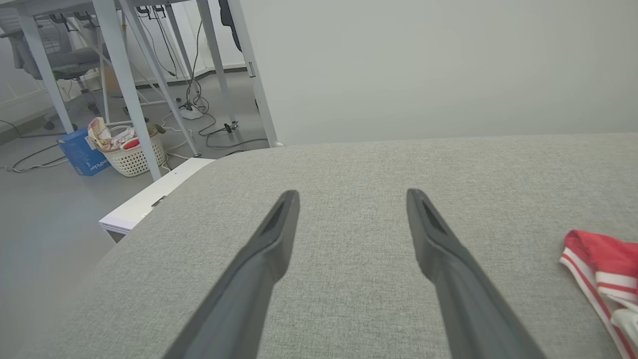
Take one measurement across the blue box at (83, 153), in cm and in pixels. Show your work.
True size ≈ 22.5 cm
Edge pixels: (70, 132), (96, 173)
Size in the image = √((96 - 70)² + (173 - 132)²) = 49 px
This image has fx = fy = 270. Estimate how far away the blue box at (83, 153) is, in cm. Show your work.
Distance from the camera = focal length · true size / size in the image = 270 · 22.5 / 49 = 124.0 cm
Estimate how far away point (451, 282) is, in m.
0.070
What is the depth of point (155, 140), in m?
1.267
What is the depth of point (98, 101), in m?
2.220
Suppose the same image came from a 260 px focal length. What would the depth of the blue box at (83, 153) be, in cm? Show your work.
Distance from the camera = focal length · true size / size in the image = 260 · 22.5 / 49 = 119.4 cm
